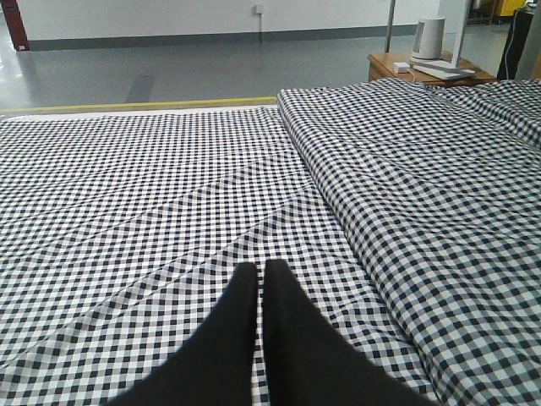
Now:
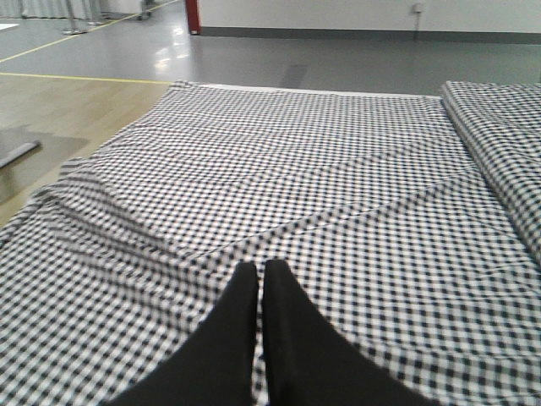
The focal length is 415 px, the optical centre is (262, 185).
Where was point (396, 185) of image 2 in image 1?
[234, 220]
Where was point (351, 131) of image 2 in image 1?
[187, 158]
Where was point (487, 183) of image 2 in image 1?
[325, 200]
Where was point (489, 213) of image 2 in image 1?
[330, 237]
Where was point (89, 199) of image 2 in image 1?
out of view
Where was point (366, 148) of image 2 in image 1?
[203, 177]
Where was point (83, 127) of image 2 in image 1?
out of view
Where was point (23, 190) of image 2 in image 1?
out of view
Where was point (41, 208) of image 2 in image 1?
out of view
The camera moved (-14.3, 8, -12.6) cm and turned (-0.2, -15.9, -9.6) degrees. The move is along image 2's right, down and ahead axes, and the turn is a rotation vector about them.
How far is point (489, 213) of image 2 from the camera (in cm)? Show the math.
Match in image 1: (330, 237)
Lens distortion: small
Corrected for the turn = (330, 237) rotated by (0.2, 15.9, 9.6) degrees = (446, 262)
Shift in y = 262 - 213 = 49 px
Pixels from centre = 262 - 185 = 77 px
Depth = (focal length × move down - pixels from centre × move ahead) / shift = (415 × 8 - 77 × (-12.6)) / 49 = (3320 - (-970.2)) / 49 = 4290.2 / 49 = 87.6 cm
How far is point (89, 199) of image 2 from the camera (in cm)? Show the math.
Match in image 1: out of view, so can't triangulate
Estimated depth ≈ 94.4 cm
